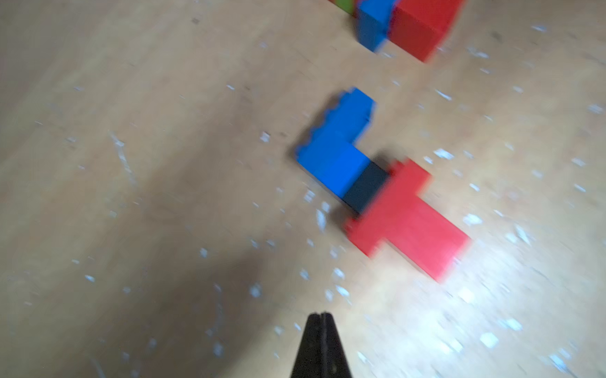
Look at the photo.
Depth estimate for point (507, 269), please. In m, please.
It's roughly 0.155m from the lens.
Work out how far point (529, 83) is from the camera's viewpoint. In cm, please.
Estimated at 17.0cm.
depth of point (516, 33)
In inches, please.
It's 7.0in away.
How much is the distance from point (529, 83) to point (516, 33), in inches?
It's about 1.6in.
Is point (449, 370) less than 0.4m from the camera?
yep
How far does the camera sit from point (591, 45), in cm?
Looks like 16.7cm.
